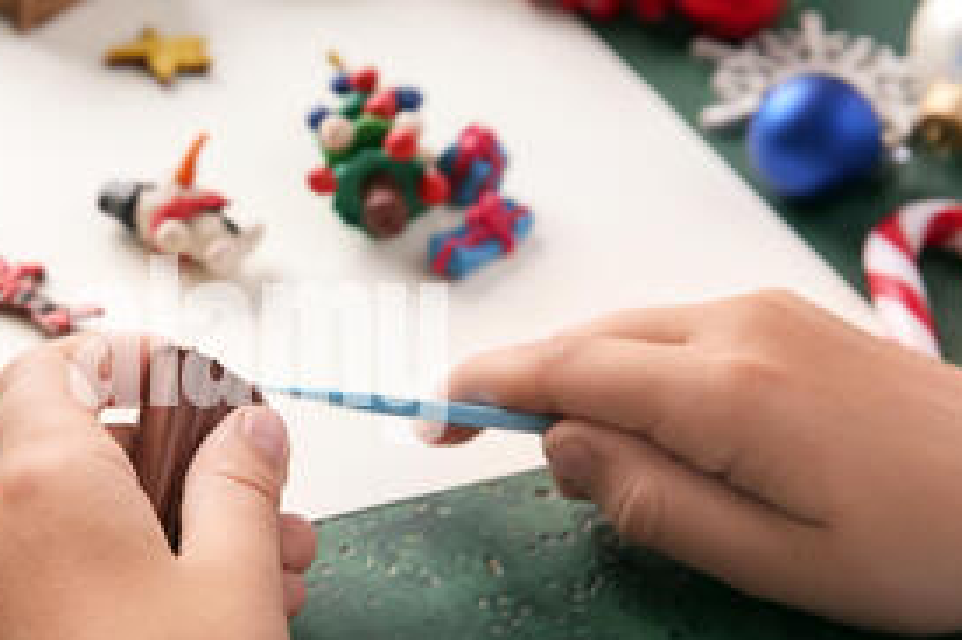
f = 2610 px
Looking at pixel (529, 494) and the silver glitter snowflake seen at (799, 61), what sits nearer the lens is pixel (529, 494).
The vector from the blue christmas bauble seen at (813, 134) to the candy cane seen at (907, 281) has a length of 5.8 cm.
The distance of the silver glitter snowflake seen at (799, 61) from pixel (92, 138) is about 24.8 cm.
